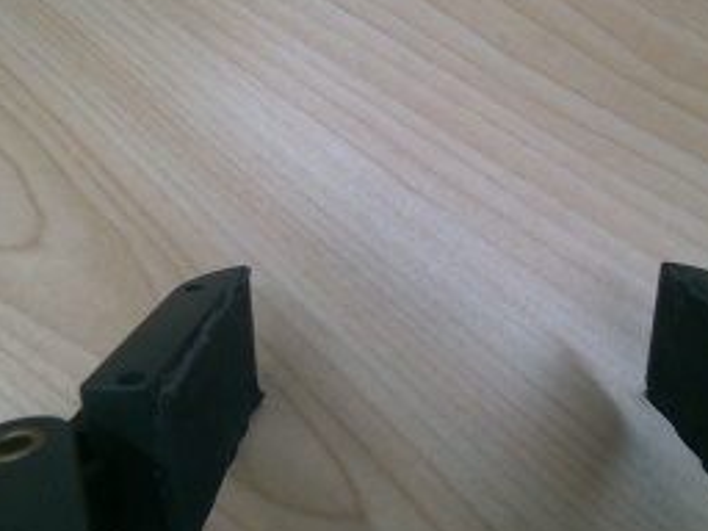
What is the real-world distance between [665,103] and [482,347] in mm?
77

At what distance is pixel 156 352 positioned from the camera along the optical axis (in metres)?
0.068

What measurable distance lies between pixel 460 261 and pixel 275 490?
54 mm

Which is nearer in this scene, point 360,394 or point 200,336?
point 200,336

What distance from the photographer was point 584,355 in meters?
0.112

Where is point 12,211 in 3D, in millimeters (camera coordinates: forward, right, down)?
(118, -64, -10)

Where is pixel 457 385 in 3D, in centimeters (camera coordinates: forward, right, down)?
(10.9, 1.9, 2.2)

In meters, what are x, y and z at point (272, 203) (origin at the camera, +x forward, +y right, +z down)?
(0.122, -0.016, -0.012)

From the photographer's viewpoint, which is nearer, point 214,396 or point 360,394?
point 214,396

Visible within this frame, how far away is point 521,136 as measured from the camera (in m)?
0.131

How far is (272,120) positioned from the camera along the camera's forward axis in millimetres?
129

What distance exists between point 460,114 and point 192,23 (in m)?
0.064

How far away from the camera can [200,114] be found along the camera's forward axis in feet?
0.423

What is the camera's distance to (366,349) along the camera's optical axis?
4.36 inches

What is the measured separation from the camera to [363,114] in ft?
0.429

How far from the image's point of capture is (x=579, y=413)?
10.7 cm

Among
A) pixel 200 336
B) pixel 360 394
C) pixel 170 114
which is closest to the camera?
pixel 200 336

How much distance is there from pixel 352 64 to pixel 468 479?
3.59 inches

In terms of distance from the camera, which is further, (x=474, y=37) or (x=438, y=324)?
(x=474, y=37)

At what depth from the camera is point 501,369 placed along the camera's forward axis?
110 mm

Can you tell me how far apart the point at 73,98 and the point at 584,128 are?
0.363 ft

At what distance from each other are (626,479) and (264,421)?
0.212ft

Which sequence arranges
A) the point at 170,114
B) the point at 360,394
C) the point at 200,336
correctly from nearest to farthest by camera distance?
1. the point at 200,336
2. the point at 360,394
3. the point at 170,114
